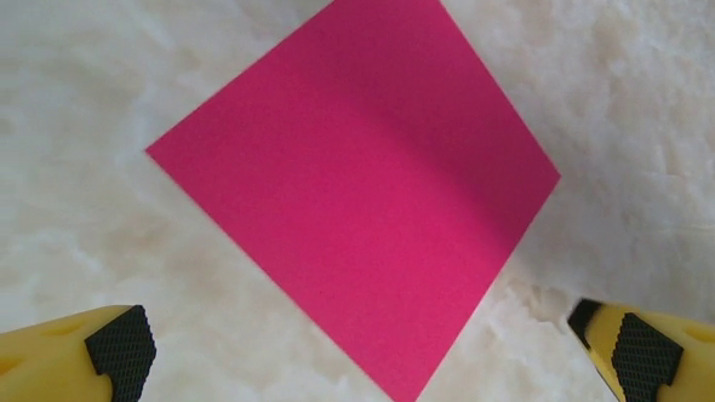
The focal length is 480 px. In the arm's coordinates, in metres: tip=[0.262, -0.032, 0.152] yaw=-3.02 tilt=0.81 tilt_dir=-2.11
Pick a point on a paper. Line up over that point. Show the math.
Paper: pixel (367, 164)
Where the gripper would land: (209, 276)
Error right in the picture ~ 0.079 m
Error up in the picture ~ 0.057 m
Picture right, in the arm's axes = (cos(yaw), sin(yaw)) = (cos(-3.02), sin(-3.02)) = (-0.993, -0.121)
Picture up, in the arm's axes = (-sin(yaw), cos(yaw)) = (0.121, -0.993)
Move = error right * picture right + error up * picture up = 0.079 * (-0.993, -0.121) + 0.057 * (0.121, -0.993) = (-0.072, -0.066) m
Goal = tip + move = (0.262, -0.032) + (-0.072, -0.066) = (0.190, -0.098) m
Distance to move = sqrt((-0.072)**2 + (-0.066)**2) = 0.098 m
Lined up to begin with (within 0.02 m)? 0.098 >= 0.02, so no
